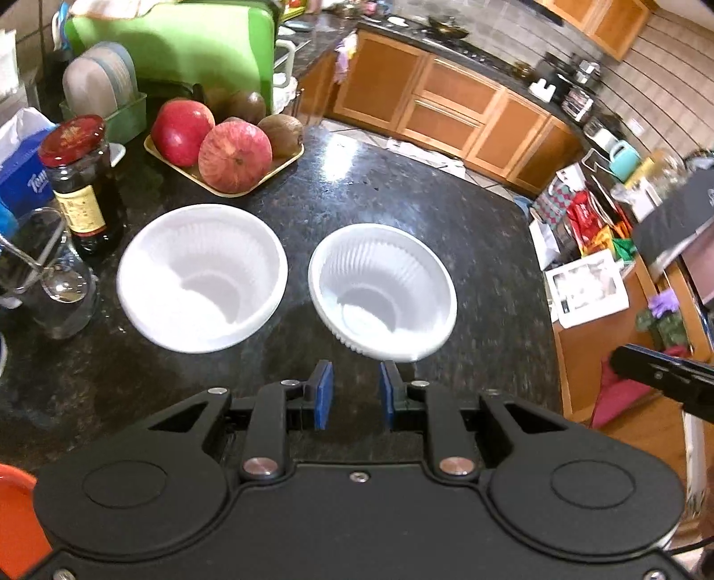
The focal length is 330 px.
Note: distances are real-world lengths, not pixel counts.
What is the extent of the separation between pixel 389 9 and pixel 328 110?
0.982 m

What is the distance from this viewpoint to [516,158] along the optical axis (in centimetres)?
229.9

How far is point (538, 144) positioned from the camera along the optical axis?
84.06 inches

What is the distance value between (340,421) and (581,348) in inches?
63.29

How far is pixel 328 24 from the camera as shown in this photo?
1.418m

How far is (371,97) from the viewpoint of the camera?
2.137 meters

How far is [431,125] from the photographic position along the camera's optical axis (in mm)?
2246

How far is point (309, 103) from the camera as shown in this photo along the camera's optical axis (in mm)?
1425

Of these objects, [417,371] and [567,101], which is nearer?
[417,371]

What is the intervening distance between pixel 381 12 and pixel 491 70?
0.912m

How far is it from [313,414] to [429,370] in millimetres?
229

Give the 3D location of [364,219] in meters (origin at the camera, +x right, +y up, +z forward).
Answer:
(0.006, 0.086, 0.389)

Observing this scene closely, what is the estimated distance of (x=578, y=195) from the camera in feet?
5.667

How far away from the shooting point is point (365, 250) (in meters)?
0.306

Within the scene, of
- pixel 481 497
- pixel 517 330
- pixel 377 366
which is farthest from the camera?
pixel 517 330

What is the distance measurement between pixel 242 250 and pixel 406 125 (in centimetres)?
240.9

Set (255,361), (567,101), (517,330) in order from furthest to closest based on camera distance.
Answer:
(567,101) > (517,330) > (255,361)

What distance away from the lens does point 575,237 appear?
5.520 feet

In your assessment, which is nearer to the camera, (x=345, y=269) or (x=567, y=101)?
(x=345, y=269)

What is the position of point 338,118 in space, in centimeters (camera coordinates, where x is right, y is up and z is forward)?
(-16.5, 134.1, 231.5)

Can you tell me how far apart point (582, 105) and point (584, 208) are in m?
0.873

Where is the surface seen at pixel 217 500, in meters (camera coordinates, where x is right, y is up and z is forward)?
(-0.025, -0.037, 0.047)

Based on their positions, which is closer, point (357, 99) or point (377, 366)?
point (377, 366)
